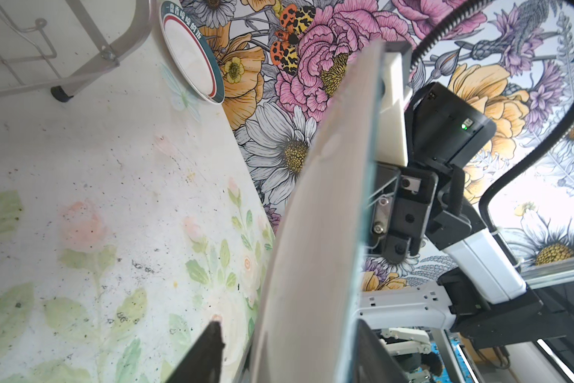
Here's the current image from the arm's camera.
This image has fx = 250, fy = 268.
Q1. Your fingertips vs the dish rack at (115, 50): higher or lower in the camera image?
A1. Lower.

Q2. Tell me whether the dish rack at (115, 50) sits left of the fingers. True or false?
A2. True.

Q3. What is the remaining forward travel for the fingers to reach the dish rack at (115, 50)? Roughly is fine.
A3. About 20cm.

